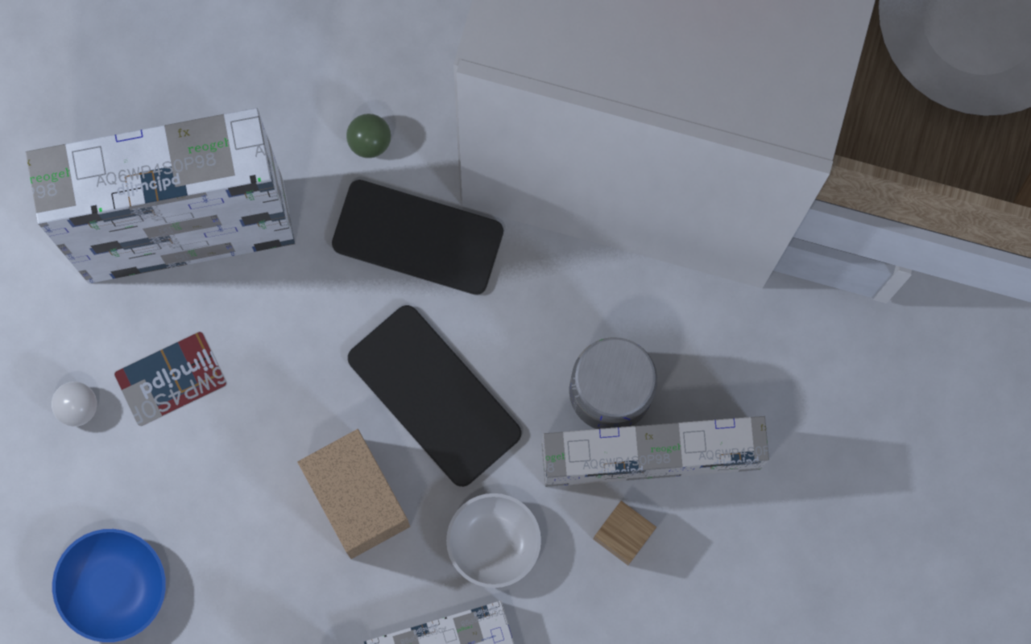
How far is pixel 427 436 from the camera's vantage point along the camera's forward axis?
8.199ft

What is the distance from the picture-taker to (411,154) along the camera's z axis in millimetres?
2546

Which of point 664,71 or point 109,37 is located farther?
point 109,37

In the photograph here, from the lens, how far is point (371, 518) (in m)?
2.410

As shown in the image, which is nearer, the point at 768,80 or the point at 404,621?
the point at 768,80

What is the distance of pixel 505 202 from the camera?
2.466 meters

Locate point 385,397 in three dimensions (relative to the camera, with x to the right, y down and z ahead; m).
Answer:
(-0.114, 0.066, 2.504)

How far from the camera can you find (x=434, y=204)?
2530mm

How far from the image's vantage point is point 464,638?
2.450 metres

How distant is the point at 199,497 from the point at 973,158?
75.2cm

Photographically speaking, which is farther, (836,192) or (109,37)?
(109,37)

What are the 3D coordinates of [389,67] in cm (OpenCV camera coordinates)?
(-11.3, -22.9, 255.7)

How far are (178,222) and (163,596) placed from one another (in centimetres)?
34.1

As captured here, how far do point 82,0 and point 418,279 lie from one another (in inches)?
15.61

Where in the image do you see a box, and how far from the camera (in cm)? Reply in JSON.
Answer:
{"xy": [655, 451], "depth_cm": 241.9}

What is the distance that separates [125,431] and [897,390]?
68.3 cm

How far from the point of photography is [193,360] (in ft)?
8.250

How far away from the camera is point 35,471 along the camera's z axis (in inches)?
98.40

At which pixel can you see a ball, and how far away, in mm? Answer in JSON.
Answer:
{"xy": [74, 403], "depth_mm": 2469}
